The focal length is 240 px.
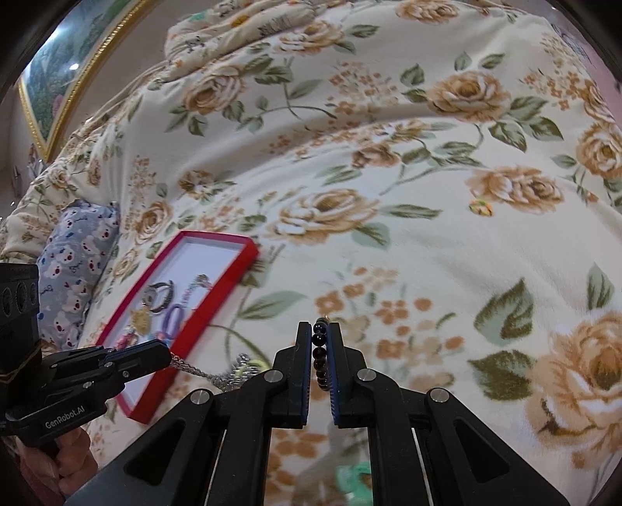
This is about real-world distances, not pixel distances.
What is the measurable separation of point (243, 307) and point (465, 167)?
36.0 centimetres

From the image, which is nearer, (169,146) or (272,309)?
(272,309)

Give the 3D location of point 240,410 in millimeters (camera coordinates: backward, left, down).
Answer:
(-61, 23, 44)

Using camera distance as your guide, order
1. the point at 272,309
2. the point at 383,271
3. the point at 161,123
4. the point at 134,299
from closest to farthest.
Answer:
the point at 383,271
the point at 272,309
the point at 134,299
the point at 161,123

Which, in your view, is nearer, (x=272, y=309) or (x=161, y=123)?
(x=272, y=309)

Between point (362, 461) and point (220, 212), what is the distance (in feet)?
1.547

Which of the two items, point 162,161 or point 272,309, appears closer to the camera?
point 272,309

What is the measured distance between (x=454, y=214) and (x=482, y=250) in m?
0.062

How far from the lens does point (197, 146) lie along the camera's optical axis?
486 mm

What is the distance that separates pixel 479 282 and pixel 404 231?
99mm

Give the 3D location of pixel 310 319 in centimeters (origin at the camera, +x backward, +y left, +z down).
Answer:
(-21.9, 0.5, 4.8)

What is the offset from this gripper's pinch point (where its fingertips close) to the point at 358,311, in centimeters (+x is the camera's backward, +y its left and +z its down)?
(-7.6, -3.6, 0.2)

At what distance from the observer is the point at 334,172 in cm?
38.3

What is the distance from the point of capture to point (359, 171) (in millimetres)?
362

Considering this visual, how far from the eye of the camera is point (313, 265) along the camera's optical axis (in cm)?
26.1

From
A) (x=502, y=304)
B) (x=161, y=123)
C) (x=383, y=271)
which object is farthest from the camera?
(x=161, y=123)

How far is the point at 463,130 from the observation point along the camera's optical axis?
0.336 m

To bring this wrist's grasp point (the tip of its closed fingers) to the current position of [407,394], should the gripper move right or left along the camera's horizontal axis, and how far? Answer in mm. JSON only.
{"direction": "right", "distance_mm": 31}

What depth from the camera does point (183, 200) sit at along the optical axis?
1.791ft

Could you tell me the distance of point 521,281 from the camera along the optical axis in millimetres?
147

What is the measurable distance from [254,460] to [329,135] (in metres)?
0.524

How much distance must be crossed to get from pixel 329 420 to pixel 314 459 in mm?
32

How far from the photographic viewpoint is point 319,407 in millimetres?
157

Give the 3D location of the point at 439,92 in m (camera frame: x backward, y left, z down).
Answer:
(-0.341, -0.249, -0.352)

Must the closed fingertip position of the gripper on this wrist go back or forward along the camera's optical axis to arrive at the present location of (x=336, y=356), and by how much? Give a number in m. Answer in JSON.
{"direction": "back", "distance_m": 0.038}

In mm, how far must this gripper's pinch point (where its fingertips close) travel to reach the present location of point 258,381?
58

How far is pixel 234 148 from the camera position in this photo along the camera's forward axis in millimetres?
484
